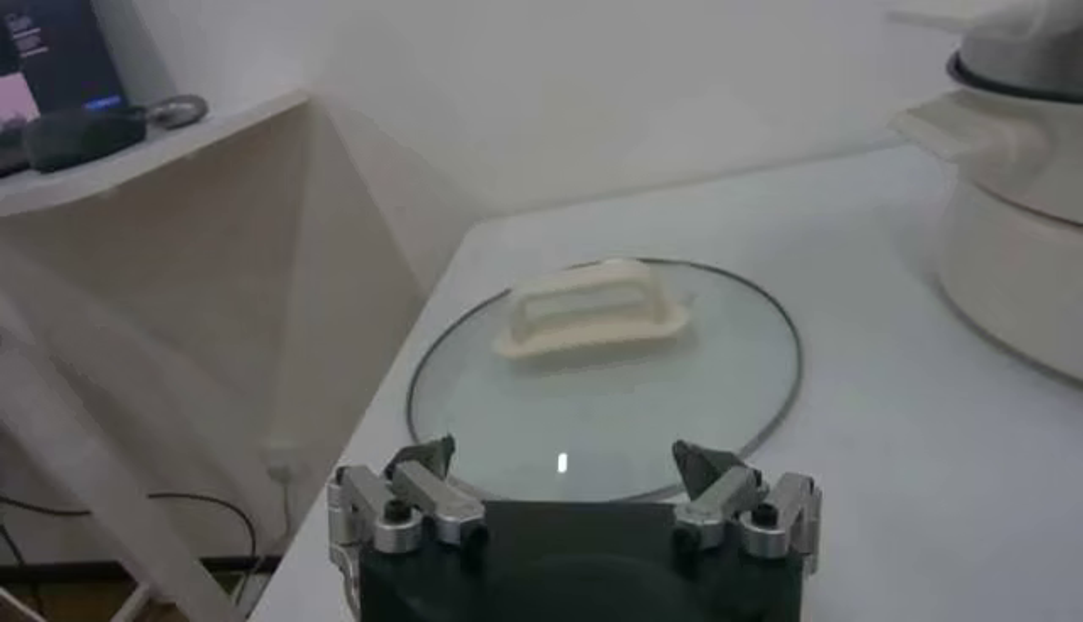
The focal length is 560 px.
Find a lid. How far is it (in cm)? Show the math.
Location: (566, 421)
Opposite edges: (412, 432), (800, 345)
Size in the image = sqrt((800 - 412)**2 + (432 - 345)**2) = 398 px
Physical size ~ 26.6 cm
Depth = focal length * physical size / size in the image = 560 * 26.6 / 398 = 37.4 cm
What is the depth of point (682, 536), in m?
0.15
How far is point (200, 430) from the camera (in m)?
1.04
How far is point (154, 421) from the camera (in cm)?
105.4
